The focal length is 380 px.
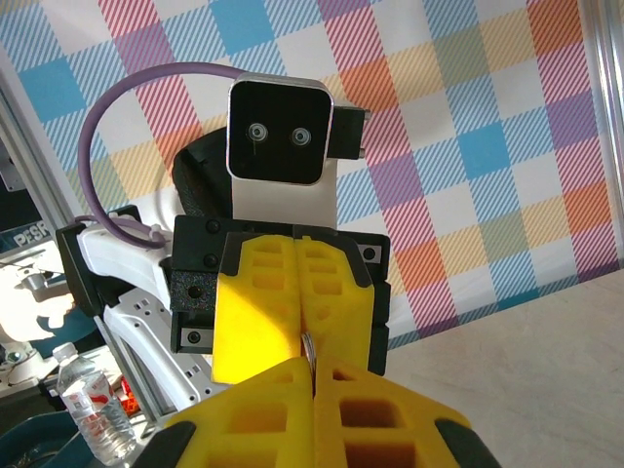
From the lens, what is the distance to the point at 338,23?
657mm

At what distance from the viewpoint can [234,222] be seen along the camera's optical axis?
17.1cm

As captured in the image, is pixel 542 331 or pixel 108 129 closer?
pixel 542 331

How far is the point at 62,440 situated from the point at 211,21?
87.0 cm

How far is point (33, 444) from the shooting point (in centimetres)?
79.6

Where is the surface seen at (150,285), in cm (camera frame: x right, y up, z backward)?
(-14.7, -4.7, -35.8)

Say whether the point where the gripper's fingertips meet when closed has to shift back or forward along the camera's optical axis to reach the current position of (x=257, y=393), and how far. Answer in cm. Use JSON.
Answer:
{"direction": "back", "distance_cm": 2.0}

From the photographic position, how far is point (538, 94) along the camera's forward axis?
0.702m

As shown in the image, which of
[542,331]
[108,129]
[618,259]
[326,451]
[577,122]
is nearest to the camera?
[326,451]

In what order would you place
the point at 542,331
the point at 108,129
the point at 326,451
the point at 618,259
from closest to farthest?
the point at 326,451 → the point at 542,331 → the point at 108,129 → the point at 618,259

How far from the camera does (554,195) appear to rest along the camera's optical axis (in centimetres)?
74.6

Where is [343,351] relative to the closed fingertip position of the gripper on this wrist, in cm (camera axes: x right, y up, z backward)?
(0.9, 0.3, -1.4)

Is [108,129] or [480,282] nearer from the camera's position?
[108,129]

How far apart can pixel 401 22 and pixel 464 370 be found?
0.595 m

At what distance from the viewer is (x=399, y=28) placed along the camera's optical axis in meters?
0.664

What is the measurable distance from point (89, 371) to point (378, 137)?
26.10 inches

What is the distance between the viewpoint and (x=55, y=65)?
651 millimetres

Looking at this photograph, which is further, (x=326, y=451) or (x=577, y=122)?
(x=577, y=122)

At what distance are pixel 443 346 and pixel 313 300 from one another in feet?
2.122

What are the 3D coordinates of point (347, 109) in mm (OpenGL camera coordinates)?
(17, 53, -160)

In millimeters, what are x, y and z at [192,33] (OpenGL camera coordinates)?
(-196, 345, -649)

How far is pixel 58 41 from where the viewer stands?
0.644 metres

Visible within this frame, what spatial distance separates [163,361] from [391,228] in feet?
1.548

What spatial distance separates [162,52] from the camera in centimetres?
65.3

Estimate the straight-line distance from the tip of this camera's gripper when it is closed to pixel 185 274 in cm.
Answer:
9.5

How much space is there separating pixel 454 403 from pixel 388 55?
1.893 ft

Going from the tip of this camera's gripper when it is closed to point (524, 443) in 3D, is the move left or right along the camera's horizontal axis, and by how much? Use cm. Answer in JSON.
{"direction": "right", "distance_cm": 25.7}
